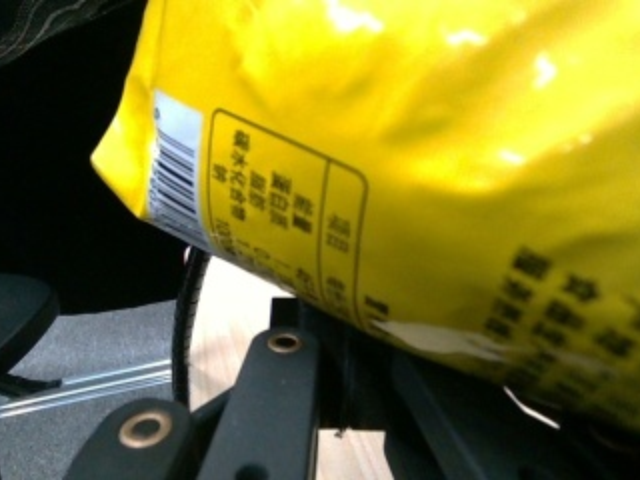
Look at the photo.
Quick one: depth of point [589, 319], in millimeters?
50mm.

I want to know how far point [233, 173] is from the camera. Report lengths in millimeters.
65mm.

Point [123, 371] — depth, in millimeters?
1158mm.

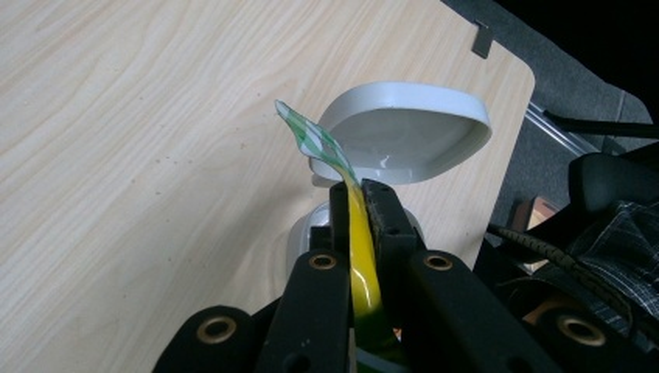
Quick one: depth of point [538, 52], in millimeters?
1370mm.

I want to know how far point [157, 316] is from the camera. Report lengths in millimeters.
235mm.

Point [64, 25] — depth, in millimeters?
274mm.

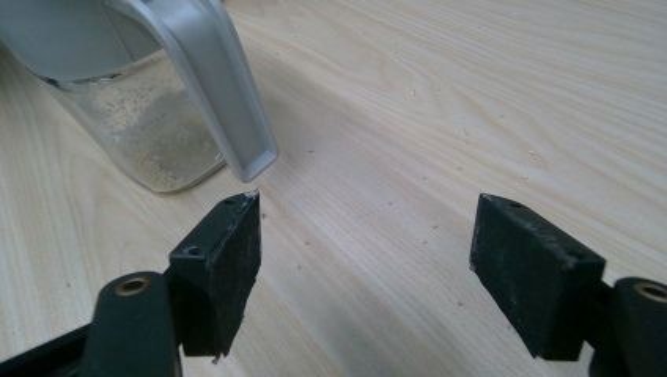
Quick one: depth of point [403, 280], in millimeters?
134mm.

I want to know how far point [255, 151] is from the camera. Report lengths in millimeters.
141mm.

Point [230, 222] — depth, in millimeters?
78mm.

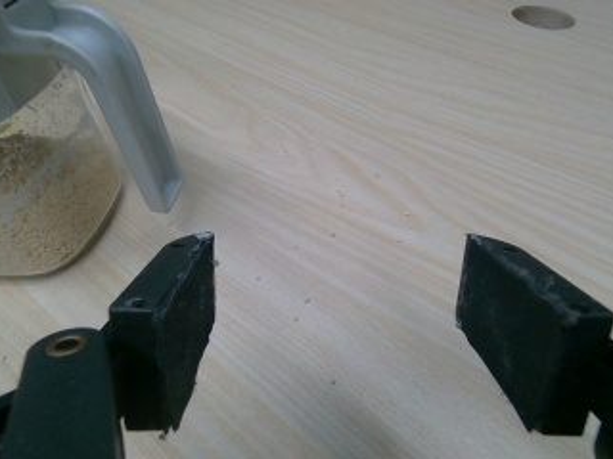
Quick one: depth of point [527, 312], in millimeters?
75mm.

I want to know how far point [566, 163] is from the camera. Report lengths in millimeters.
222mm.

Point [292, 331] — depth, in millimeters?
156mm.

